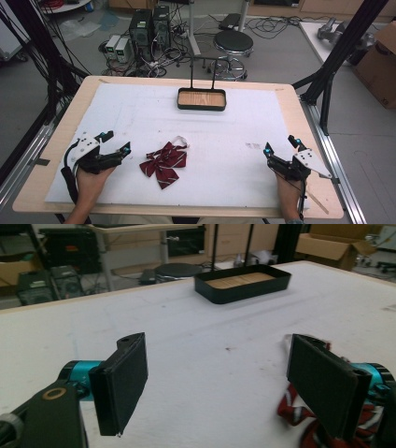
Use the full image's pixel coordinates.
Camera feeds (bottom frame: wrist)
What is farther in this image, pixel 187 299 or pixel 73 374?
pixel 187 299

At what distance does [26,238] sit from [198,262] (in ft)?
6.39

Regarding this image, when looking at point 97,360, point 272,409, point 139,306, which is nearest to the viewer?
point 272,409

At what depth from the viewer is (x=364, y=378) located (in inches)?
2.55

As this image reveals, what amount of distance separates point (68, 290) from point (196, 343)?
4.881 feet

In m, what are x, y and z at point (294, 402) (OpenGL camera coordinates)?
(0.093, -0.063, -0.194)

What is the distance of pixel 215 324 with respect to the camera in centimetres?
31.3

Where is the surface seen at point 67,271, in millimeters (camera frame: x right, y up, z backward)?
(-938, 461, -1447)

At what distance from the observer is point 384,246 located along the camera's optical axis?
12.382 feet

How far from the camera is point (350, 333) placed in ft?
0.98

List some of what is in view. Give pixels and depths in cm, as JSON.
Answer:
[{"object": "red cloth", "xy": [300, 420], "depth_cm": 15.8}]

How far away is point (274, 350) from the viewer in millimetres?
262

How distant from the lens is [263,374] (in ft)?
0.74

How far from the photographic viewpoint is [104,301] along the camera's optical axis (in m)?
0.37

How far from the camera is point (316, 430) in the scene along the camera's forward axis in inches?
6.48

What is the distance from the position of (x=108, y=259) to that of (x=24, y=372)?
1.66 meters

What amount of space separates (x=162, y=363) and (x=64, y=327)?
0.561 feet

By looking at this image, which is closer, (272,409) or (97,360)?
(272,409)
